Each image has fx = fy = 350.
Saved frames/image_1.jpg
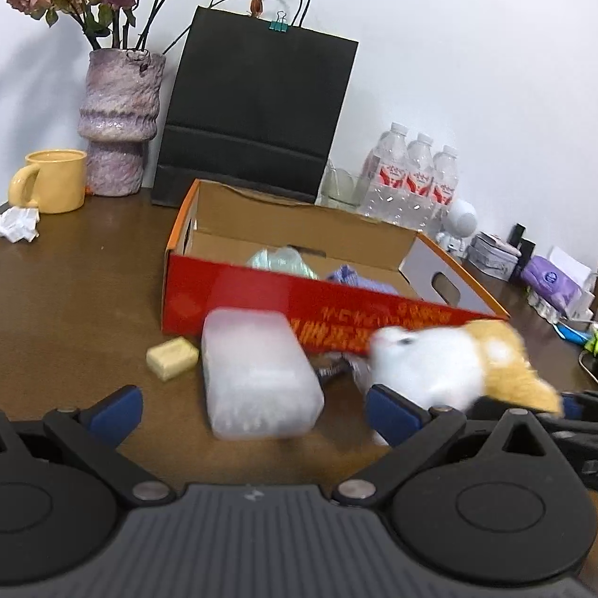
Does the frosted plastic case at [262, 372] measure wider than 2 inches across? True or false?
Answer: True
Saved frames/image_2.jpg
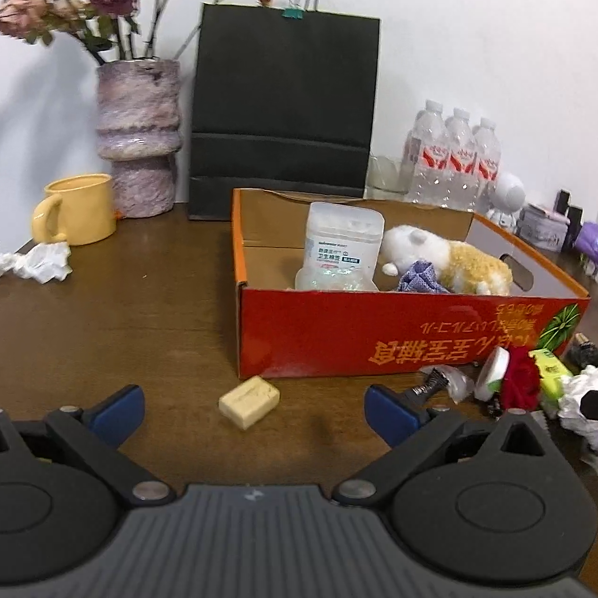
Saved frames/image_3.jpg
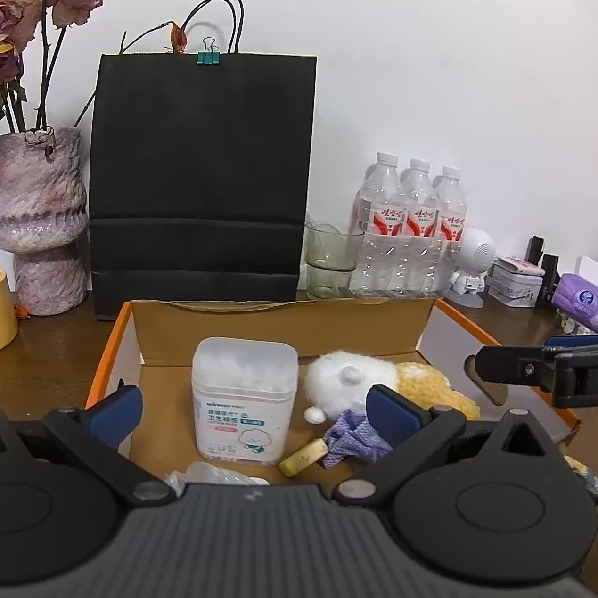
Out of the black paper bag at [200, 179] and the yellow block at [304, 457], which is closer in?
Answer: The yellow block
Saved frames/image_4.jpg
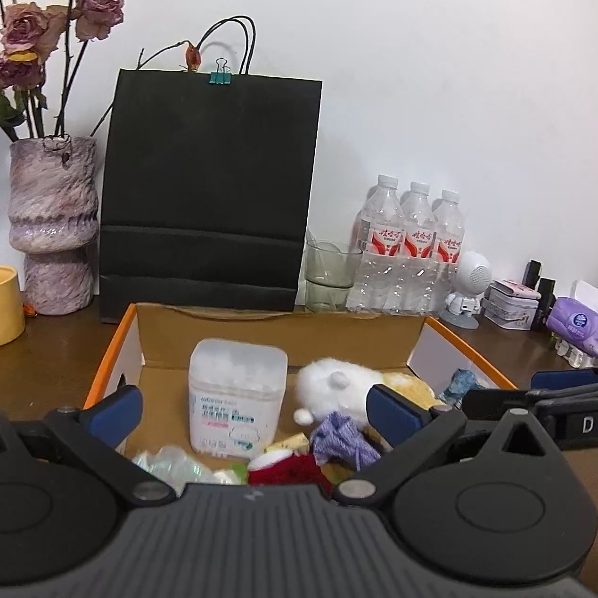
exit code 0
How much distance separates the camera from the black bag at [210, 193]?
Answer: 15.8 inches
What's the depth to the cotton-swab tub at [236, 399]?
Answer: 8.9 inches
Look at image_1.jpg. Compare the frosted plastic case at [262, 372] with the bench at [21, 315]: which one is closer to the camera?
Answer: The frosted plastic case
